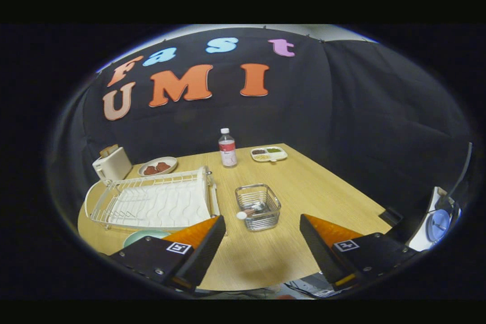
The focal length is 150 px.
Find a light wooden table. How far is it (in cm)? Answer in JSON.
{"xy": [307, 198], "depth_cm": 37.2}
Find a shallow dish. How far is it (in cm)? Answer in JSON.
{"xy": [158, 166], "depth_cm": 54.9}
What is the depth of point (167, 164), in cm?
58.4
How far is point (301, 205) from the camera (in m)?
0.35
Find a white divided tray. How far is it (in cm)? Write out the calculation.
Pixel: (269, 154)
Edge pixels: (251, 155), (286, 153)
Apparent size = sqrt((286 - 251)**2 + (155 - 153)**2) = 35 px
Actual size ~ 15.6 cm
Depth = focal length * actual size / apparent size = 150 * 15.6 / 35 = 66.9 cm
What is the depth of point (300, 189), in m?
0.41
